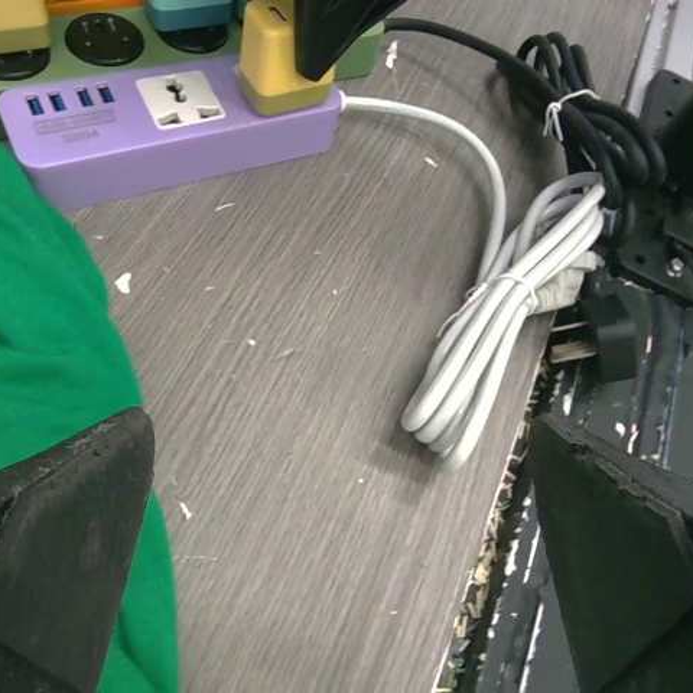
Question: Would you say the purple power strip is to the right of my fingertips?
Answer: No.

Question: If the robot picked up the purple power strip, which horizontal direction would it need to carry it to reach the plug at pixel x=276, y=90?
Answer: Right.

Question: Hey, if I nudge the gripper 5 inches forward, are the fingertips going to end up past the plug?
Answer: No.

